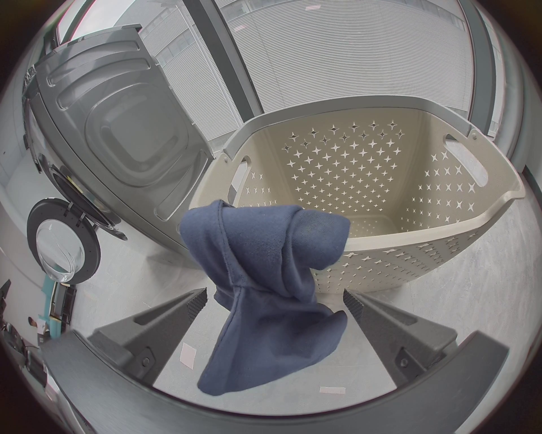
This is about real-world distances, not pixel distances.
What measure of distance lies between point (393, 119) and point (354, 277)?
0.292m

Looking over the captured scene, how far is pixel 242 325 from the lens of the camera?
0.289 ft

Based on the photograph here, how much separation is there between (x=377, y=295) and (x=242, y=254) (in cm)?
38.5

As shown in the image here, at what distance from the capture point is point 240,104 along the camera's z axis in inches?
22.27

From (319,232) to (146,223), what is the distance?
383 mm

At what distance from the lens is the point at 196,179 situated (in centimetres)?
44.5

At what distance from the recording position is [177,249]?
0.363 meters

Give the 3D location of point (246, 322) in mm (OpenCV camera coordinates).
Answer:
(-18, 77, 92)

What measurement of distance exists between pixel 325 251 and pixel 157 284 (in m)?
0.784

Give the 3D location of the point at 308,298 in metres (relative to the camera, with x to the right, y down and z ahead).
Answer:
(0.030, 0.067, 0.108)

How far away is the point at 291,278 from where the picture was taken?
0.088 meters

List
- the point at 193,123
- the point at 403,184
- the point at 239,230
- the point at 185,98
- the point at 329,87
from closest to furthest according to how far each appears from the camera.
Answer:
1. the point at 239,230
2. the point at 403,184
3. the point at 193,123
4. the point at 329,87
5. the point at 185,98

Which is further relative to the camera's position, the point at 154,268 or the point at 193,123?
the point at 154,268

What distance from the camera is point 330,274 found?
194 mm

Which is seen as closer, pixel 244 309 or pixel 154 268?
pixel 244 309

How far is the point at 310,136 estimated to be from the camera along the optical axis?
0.260 meters

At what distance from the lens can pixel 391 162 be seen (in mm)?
258

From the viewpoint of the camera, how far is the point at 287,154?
0.299 m

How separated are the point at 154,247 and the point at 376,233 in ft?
3.450

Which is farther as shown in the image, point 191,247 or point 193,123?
point 193,123

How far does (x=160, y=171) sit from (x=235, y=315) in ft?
1.325

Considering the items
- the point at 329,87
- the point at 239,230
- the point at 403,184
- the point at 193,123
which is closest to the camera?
the point at 239,230

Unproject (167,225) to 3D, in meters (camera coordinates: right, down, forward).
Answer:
(-0.276, 0.024, 0.341)
